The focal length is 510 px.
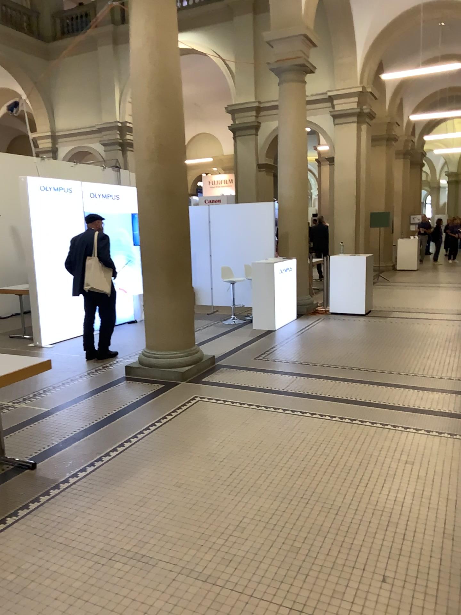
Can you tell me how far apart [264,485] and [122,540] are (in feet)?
2.94

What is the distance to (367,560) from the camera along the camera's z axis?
234 cm

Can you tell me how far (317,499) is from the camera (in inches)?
113

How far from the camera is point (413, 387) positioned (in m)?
4.52

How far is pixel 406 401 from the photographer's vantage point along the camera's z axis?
168 inches

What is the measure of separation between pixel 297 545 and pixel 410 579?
521mm

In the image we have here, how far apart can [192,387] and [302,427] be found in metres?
1.32

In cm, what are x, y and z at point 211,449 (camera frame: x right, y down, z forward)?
(-14, 100, 355)

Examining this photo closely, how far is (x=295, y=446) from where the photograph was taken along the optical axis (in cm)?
356

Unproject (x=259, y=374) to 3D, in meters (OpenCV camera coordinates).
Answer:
(0.27, 0.68, 4.99)

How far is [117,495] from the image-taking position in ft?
9.75

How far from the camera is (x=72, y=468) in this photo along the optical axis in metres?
3.32

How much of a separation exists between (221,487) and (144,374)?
2.14 metres

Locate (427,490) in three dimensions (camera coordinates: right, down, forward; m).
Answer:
(1.12, 1.06, 2.93)

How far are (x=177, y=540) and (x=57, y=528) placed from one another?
656 millimetres

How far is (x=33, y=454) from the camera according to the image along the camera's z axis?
3545 millimetres

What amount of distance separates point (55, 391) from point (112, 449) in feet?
4.99

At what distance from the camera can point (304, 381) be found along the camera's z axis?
15.6 ft
